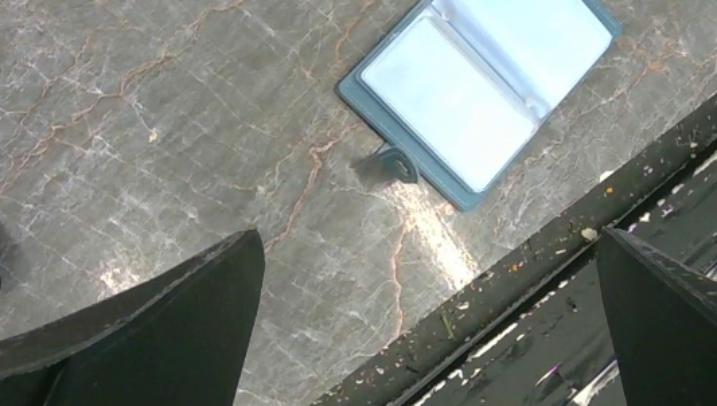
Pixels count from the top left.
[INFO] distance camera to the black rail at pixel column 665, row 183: 37.7 centimeters
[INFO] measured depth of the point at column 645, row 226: 36.0 centimeters
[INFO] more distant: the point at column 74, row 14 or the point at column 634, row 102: The point at column 634, row 102
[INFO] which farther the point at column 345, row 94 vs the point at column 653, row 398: The point at column 345, row 94
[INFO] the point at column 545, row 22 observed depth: 33.0 centimeters
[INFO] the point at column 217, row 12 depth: 31.2 centimeters
